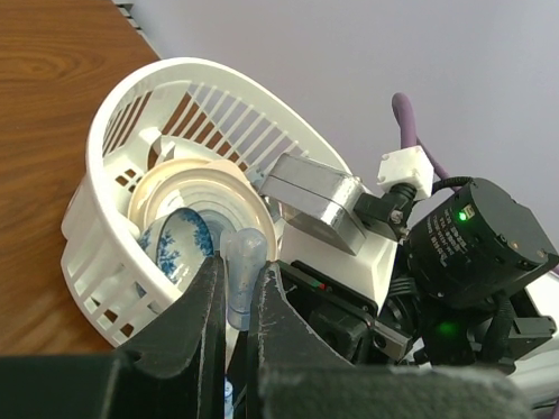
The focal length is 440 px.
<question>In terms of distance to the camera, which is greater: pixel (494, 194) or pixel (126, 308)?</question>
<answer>pixel (126, 308)</answer>
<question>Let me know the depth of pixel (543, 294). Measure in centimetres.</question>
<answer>about 31.9 centimetres</answer>
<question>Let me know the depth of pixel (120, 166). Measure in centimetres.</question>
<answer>about 57.8 centimetres</answer>
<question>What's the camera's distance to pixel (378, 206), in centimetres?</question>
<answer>about 17.5 centimetres</answer>
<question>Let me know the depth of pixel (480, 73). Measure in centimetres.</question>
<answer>about 62.9 centimetres</answer>
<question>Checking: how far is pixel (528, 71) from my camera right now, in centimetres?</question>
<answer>about 60.2 centimetres</answer>
